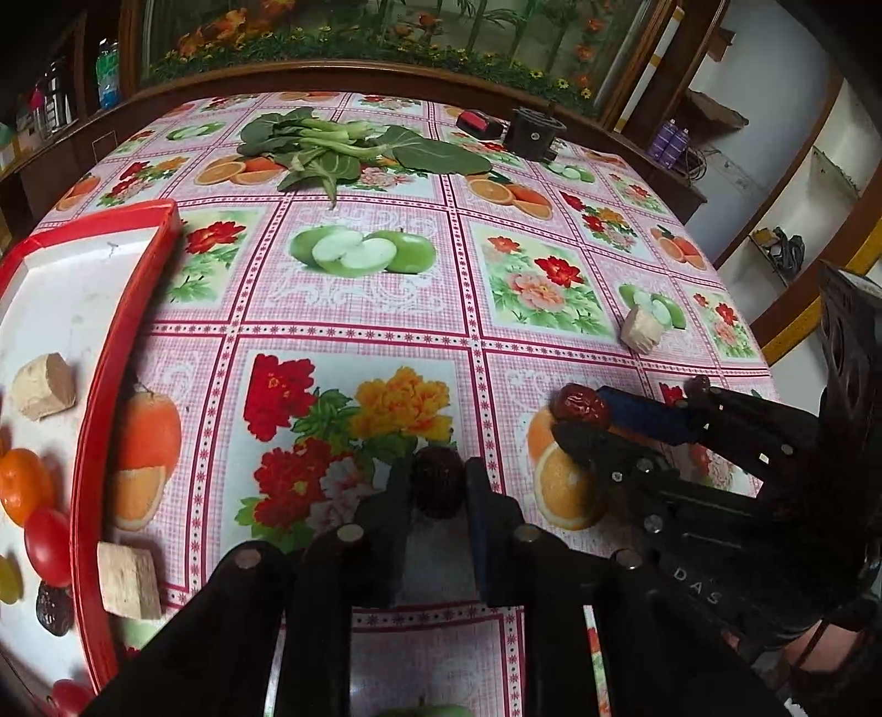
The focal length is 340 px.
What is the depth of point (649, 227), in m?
0.332
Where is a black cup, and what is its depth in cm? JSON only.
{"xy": [532, 132], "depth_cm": 31.9}
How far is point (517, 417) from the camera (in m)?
0.156
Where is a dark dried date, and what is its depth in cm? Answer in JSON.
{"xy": [437, 483], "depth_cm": 11.4}
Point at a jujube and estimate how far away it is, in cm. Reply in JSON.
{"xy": [579, 405], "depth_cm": 15.1}
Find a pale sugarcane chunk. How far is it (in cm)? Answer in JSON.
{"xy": [642, 327], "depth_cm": 18.5}
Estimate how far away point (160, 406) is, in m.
0.114
